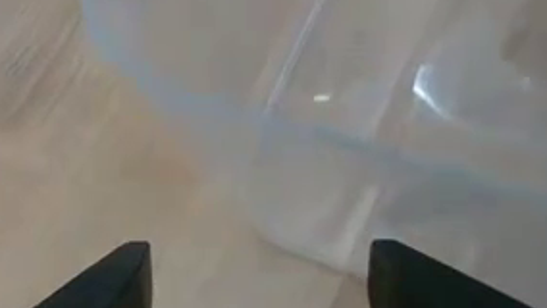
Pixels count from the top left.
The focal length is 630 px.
What distance is the surface at (64, 197) from the camera at in cm? 17.8 centimeters
What's the depth to the surface at (16, 97) in cm? 19.8 centimeters
Which is further off, the surface at (79, 93) or the surface at (501, 187)? the surface at (79, 93)
Say the depth of the surface at (189, 256). Use cm. 16.5 centimeters
For this image, determine the depth of the surface at (128, 20). Use cm. 20.7 centimeters
Say whether the surface at (390, 47) is located less than 33 centimeters from the camera that shot this. (yes/no) yes
What's the spatial distance between the surface at (64, 197) and the surface at (501, 187) in cm? 11.9 centimeters
